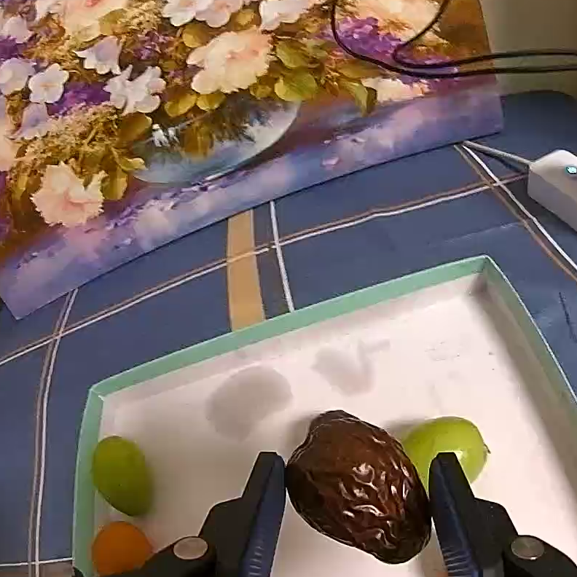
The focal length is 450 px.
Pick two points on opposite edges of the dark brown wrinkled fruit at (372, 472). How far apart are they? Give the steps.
Actual size ~ 3.2 cm
Opposite edges: (336, 541), (393, 436)
Size in pixels = sqrt((393 - 336)**2 + (541 - 436)**2) = 119 px
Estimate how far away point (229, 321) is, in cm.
32.1
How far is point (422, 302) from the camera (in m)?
0.289
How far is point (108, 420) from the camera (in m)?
0.289
